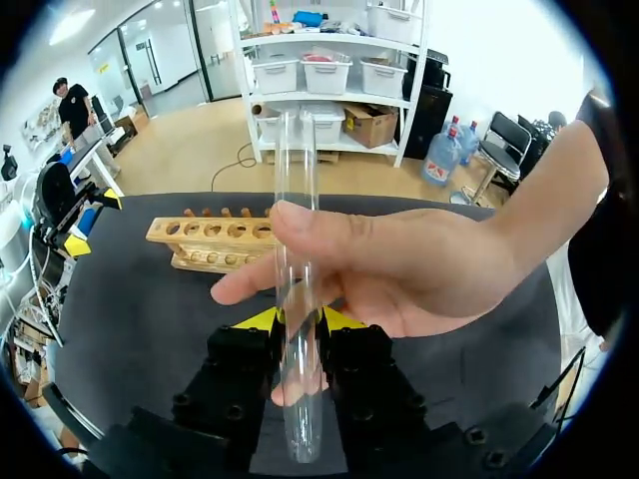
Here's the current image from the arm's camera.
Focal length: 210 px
**Question:** Could you estimate how much farther the point at (288, 95) is from the camera than the point at (167, 219)? Roughly is fine.
**Answer:** About 0.90m.

**Question:** i need the depth for the point at (346, 95)
Roughly is fine.
**Answer:** About 1.12m.

**Question:** Which object, the point at (171, 360) or the point at (294, 343), has more distance to the camera?
**Answer:** The point at (171, 360).

**Question:** I want to know how far the point at (368, 260) is from the camera. Roughly is fine.
**Answer:** About 0.09m.

**Question:** How much is the distance from the point at (243, 339) to the point at (294, 343)? Roughly is fine.
**Answer:** About 0.03m.

**Question:** From the viewpoint of this shot, is the point at (243, 339) under 0.1m away?
**Answer:** Yes.

